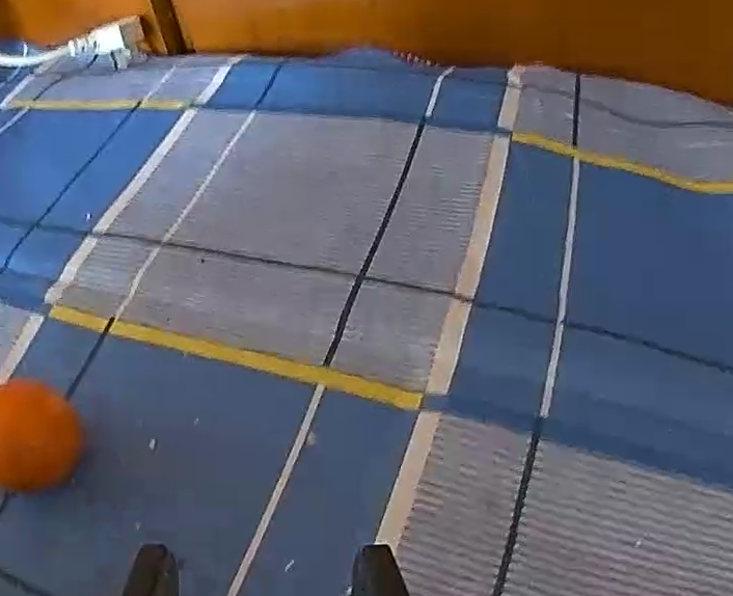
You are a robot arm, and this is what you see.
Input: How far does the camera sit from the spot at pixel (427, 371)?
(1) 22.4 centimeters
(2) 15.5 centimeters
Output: (1)
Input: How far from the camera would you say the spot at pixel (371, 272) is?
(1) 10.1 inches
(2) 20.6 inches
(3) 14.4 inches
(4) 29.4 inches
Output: (1)
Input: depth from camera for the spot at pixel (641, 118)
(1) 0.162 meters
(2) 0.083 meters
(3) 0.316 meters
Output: (3)
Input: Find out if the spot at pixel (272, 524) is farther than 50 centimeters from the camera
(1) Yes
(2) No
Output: (2)
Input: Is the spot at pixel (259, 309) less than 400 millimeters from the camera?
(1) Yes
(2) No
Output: (1)
